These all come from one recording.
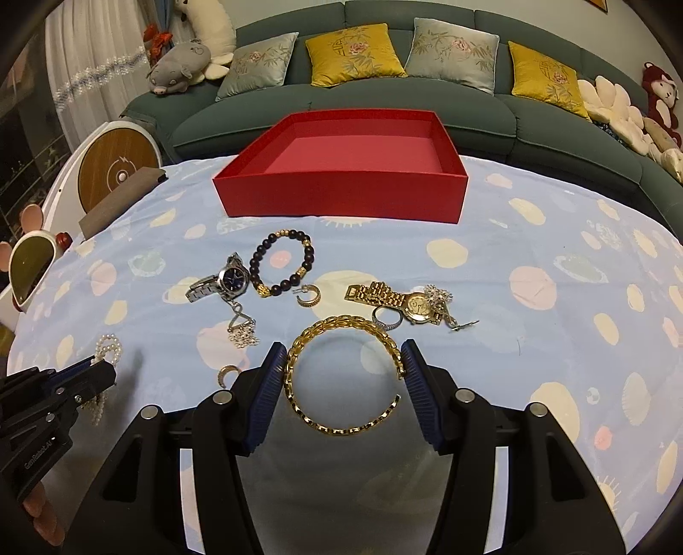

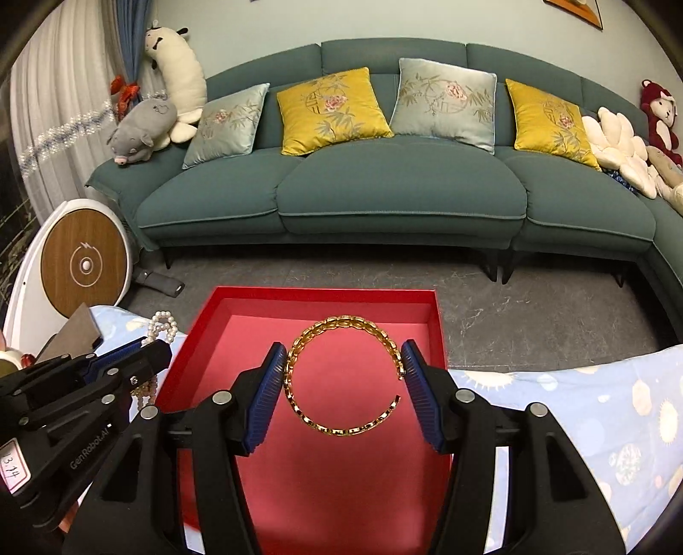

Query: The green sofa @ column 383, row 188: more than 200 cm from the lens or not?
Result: No.
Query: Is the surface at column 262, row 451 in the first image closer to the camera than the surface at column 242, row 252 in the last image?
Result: Yes.
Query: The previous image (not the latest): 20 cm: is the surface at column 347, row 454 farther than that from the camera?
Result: No.
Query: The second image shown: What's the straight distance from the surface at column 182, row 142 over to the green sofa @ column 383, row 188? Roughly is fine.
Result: Around 109 cm.
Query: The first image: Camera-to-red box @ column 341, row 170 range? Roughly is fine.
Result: Around 21 cm.
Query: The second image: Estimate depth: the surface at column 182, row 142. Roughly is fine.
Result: Around 103 cm.
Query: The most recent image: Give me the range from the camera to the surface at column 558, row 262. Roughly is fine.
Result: Around 84 cm.
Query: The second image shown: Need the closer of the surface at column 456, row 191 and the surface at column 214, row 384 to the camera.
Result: The surface at column 214, row 384.
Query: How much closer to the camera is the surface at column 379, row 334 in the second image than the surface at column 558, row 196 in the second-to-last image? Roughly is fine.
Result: 12 cm.
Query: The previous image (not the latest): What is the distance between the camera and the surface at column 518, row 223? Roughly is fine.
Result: Around 22 cm.
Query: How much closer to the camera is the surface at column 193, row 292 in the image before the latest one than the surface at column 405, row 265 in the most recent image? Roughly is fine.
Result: 75 cm.
